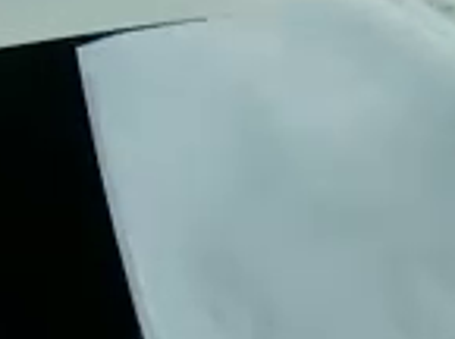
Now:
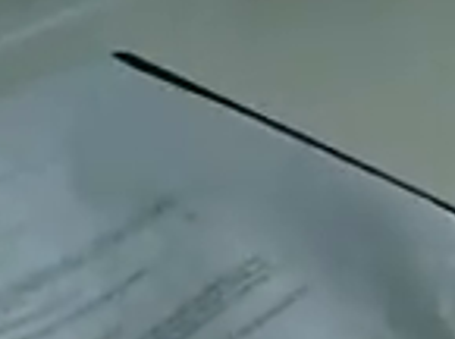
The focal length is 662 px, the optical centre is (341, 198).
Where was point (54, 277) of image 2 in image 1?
out of view
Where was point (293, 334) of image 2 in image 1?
out of view
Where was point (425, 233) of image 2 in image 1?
out of view
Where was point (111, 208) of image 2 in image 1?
out of view
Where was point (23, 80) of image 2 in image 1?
out of view
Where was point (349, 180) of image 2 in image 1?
out of view
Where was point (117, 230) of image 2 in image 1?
out of view
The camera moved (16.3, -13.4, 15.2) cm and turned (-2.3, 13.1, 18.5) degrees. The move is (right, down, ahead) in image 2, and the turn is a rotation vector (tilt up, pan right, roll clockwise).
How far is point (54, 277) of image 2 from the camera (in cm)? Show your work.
Same point in image 1: out of view, so can't triangulate
Depth by eye: about 17.8 cm
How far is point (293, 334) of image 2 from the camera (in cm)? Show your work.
Same point in image 1: out of view, so can't triangulate
Depth by eye: about 15.8 cm
